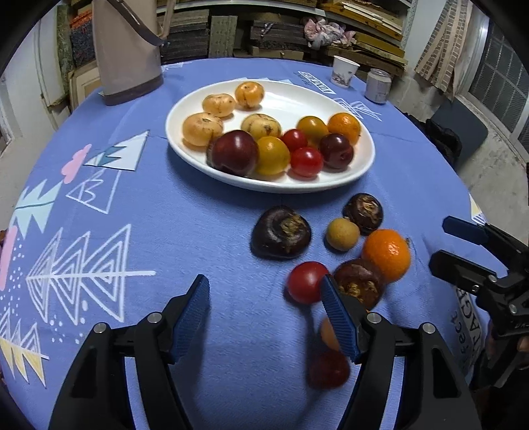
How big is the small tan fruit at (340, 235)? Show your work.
Real size ≈ 2.7 cm
Endpoints: (332, 248), (351, 221)
Size in pixels = √((351 - 332)² + (248 - 221)²) = 33 px
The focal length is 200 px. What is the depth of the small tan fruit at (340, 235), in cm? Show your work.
Distance from the camera = focal length · real size / size in pixels = 200 · 2.7 / 33 = 16.4 cm
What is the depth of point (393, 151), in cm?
27.8
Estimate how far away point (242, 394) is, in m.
0.100
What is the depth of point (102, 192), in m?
0.173
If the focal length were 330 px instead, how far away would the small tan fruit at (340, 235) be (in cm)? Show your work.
Distance from the camera = focal length · real size / size in pixels = 330 · 2.7 / 33 = 27.0 cm
